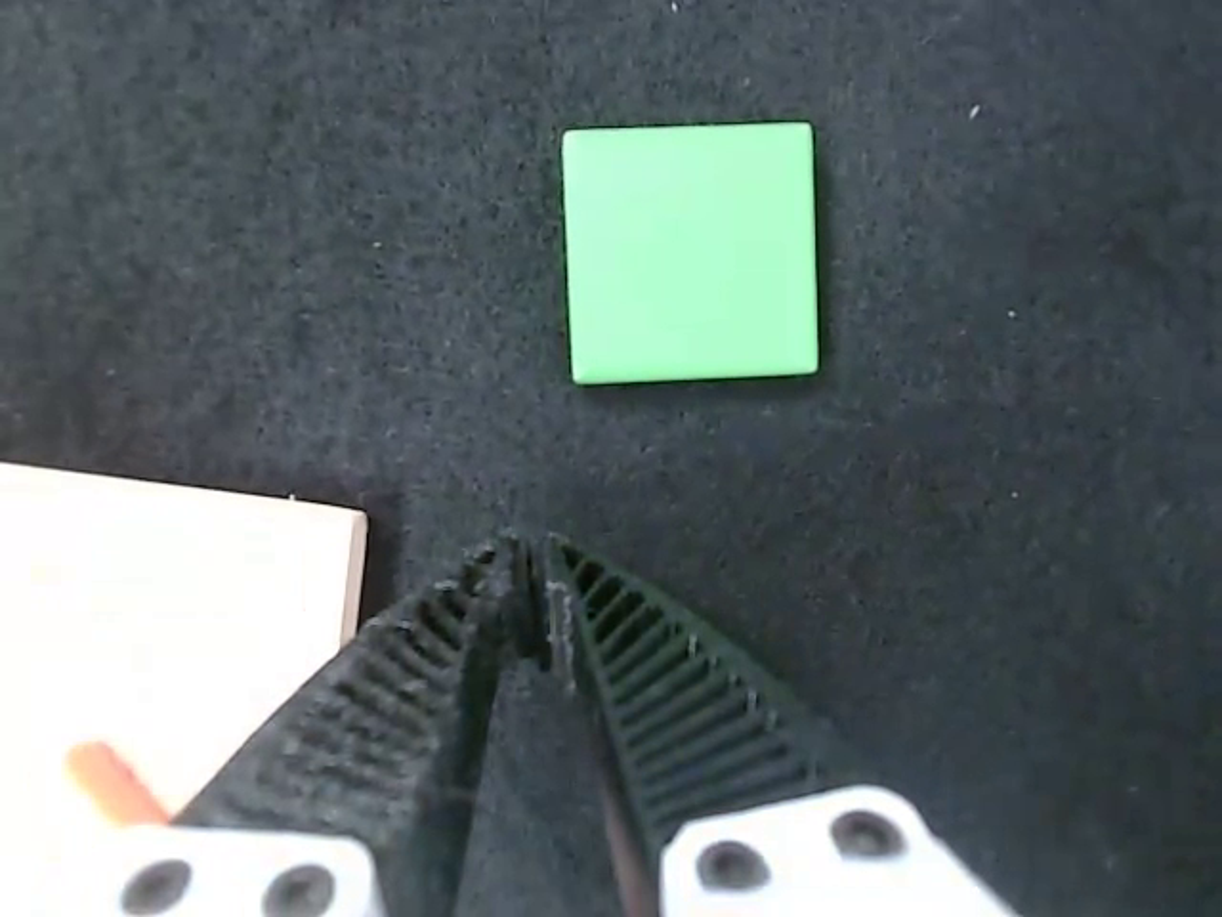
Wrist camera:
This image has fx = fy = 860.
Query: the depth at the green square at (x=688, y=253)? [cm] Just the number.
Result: 12.5
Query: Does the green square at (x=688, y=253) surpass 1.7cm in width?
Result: Yes
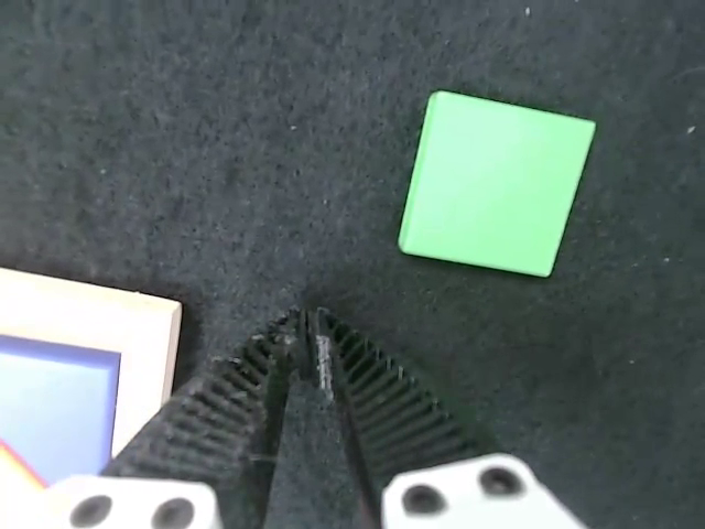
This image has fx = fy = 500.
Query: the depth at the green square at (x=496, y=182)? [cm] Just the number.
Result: 11.1
